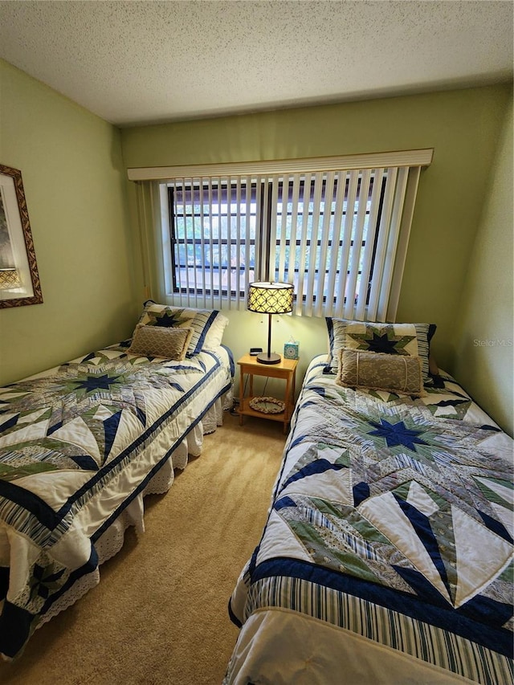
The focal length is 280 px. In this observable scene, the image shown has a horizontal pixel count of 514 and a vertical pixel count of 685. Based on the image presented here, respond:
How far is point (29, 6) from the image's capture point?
52.1 inches

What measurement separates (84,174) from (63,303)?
105cm

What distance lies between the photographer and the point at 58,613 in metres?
1.10

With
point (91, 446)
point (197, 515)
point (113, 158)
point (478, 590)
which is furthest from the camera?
point (113, 158)

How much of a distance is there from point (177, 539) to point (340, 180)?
257 centimetres

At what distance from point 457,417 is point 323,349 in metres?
1.19

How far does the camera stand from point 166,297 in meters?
2.84

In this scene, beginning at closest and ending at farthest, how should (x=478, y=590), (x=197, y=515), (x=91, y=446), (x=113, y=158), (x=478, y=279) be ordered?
(x=478, y=590) < (x=91, y=446) < (x=197, y=515) < (x=478, y=279) < (x=113, y=158)

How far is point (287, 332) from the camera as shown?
2.61 m

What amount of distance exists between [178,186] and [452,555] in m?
2.97

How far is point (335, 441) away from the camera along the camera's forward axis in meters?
1.27

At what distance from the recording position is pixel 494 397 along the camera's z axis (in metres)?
1.67

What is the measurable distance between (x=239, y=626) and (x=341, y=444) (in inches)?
27.9

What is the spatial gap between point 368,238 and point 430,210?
1.51 ft

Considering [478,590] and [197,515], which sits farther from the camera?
[197,515]

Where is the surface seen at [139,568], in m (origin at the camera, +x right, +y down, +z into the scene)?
(-0.55, 1.06, 1.34)

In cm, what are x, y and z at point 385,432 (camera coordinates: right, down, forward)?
(61, 43, 136)

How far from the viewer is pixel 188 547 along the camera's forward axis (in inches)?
56.6

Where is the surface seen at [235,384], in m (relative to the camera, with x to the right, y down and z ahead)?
(-0.21, 0.42, 2.85)

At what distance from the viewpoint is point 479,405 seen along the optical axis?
1.74 m

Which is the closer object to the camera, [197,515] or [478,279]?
[197,515]

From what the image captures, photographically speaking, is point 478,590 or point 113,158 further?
point 113,158

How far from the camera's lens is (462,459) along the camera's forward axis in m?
1.18
